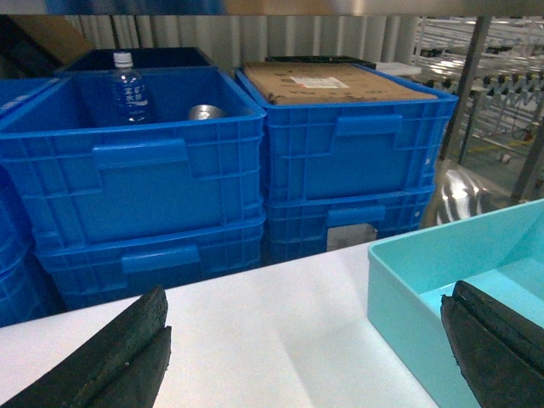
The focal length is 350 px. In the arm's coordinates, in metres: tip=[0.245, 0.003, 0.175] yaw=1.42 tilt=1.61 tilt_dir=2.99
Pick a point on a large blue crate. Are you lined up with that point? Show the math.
Large blue crate: at (97, 182)
Spot straight below the gripper: below the picture
Error right in the picture ≈ -0.230 m
Error up in the picture ≈ 0.310 m
Picture right, in the arm's axes = (cos(yaw), sin(yaw)) = (cos(1.42), sin(1.42)) = (0.150, 0.989)
Picture up, in the arm's axes = (-sin(yaw), cos(yaw)) = (-0.989, 0.150)
Move = error right · picture right + error up · picture up = -0.230 · (0.150, 0.989) + 0.310 · (-0.989, 0.150) = (-0.341, -0.181) m
New position = tip + move = (0.245, 0.003) + (-0.341, -0.181) = (-0.096, -0.178) m
Length of the move = √((-0.341)² + (-0.181)²) = 0.386 m
Lined up (within 0.02 m)? 0.386 ≥ 0.02, so no
